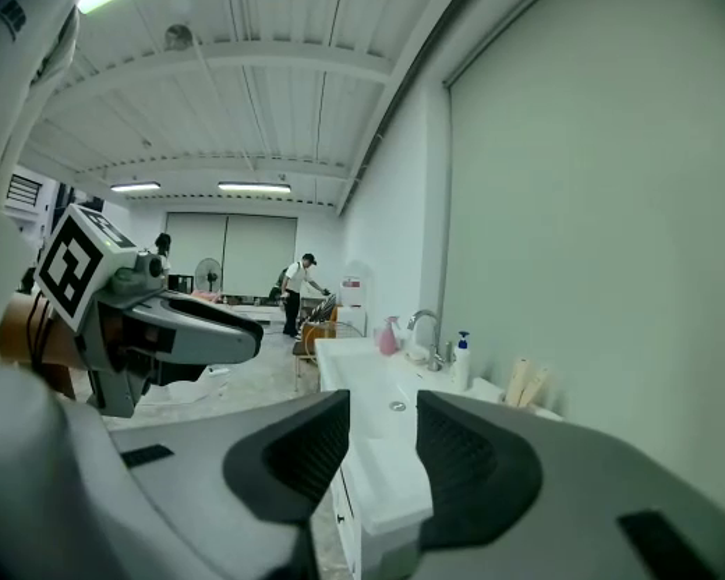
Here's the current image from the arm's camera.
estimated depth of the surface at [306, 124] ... 2.15 m
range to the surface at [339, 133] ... 2.31 m
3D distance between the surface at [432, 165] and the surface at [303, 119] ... 1.96 m
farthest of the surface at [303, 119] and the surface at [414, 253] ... the surface at [303, 119]
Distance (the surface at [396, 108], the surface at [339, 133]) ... 0.91 m
